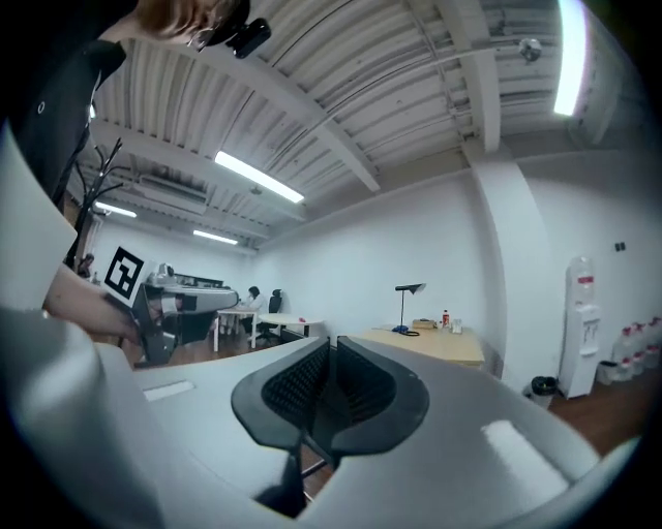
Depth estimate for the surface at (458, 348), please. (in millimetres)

Roughly 779 millimetres.

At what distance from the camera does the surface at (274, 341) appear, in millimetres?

That's 3038 millimetres.

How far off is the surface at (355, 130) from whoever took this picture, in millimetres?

Approximately 1596 millimetres.

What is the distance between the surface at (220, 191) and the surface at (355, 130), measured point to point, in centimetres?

I'd say 290.3 centimetres.

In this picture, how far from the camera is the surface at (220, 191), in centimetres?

It's 271.6 centimetres away.

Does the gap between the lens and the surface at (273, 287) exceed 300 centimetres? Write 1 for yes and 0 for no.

1

